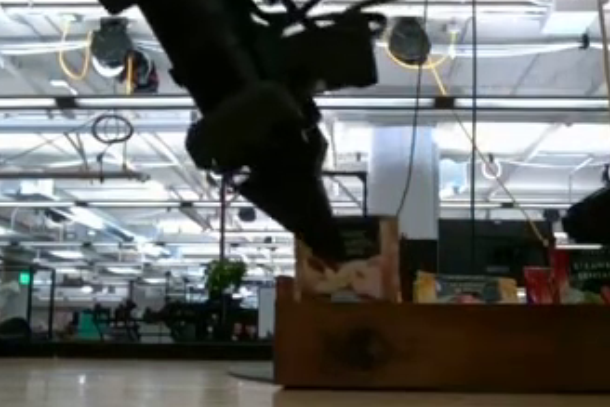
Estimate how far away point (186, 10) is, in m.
0.341
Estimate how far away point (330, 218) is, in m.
0.365
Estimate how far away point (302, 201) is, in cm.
36.1
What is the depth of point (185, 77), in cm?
35.0
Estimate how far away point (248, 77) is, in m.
0.280
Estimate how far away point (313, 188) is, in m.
0.358
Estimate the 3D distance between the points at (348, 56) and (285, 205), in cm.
9.2
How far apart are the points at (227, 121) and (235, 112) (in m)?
0.005
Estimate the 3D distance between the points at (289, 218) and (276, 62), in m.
0.089
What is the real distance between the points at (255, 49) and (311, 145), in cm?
6.5
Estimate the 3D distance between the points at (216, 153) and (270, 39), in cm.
9.7
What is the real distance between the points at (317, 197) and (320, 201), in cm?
0.3
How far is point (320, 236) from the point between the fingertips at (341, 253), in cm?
1.8
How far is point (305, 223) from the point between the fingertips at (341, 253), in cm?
3.0
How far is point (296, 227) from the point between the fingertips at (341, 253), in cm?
3.3
